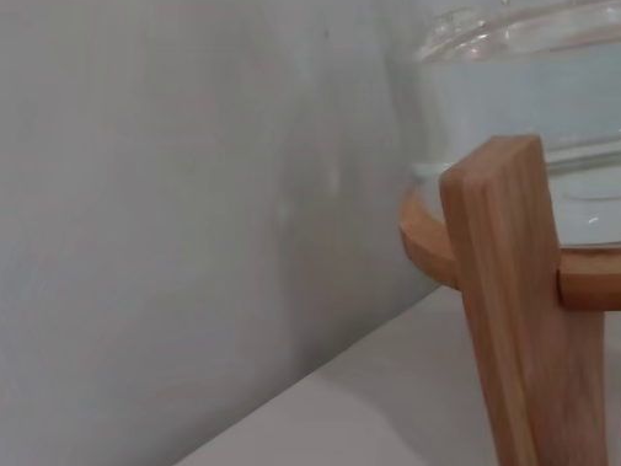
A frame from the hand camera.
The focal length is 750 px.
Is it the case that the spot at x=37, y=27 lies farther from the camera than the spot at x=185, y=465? Nope.
